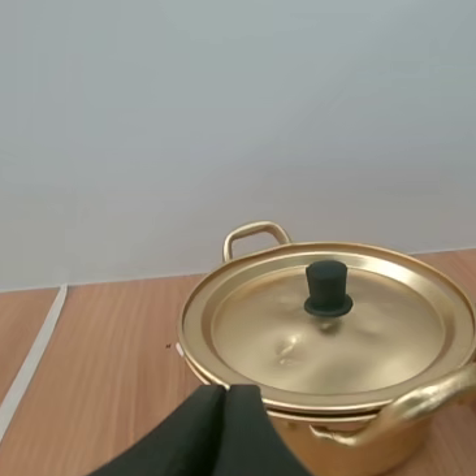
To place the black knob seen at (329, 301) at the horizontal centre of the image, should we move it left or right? Left.
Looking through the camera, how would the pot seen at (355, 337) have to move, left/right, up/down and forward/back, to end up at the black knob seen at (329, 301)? 1.3 cm left, then 1.9 cm up, then 1.2 cm forward.
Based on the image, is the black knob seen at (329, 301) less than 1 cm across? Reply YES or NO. NO.
